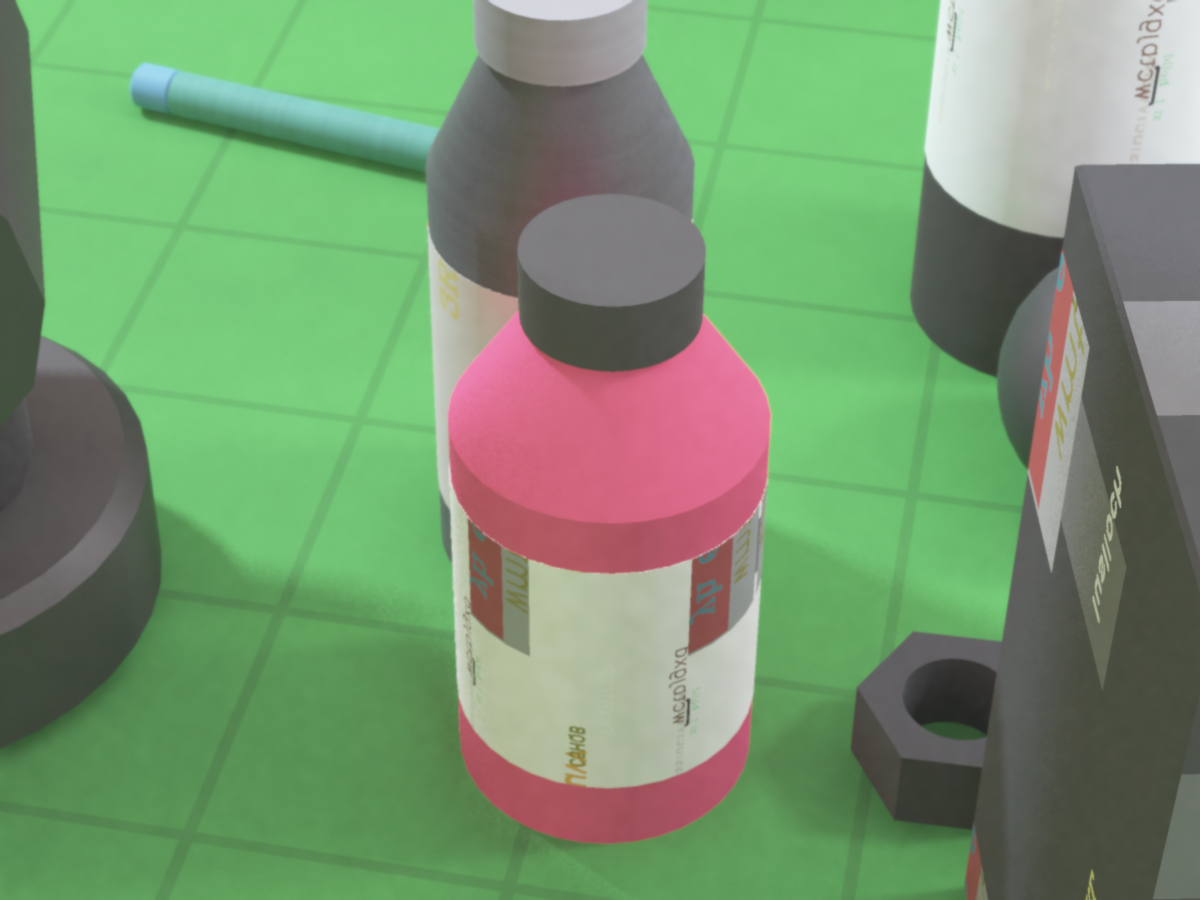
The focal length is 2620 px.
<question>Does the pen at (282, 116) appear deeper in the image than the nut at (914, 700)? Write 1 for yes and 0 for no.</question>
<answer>1</answer>
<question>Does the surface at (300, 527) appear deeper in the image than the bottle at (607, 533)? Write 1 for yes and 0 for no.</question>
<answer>1</answer>
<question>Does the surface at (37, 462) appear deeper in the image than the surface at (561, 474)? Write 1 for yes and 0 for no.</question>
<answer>1</answer>
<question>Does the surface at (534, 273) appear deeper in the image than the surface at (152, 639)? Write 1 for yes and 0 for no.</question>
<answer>0</answer>
